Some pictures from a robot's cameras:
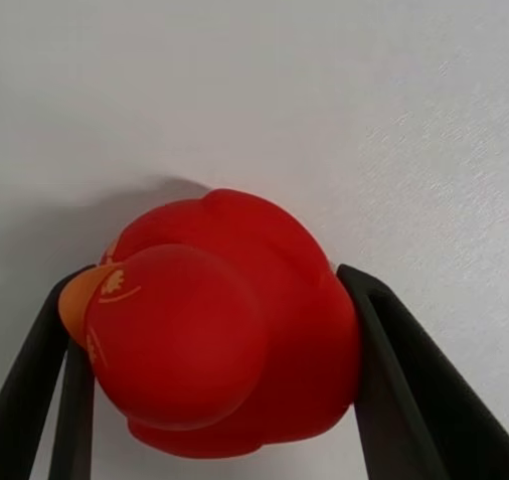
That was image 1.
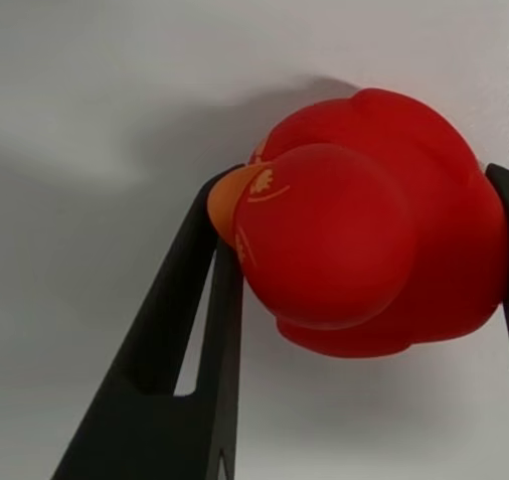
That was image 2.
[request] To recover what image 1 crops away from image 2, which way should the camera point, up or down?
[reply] Down
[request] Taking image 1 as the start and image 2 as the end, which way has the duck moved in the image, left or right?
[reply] Right
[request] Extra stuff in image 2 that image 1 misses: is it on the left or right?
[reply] Left
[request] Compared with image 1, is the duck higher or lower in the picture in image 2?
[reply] Higher
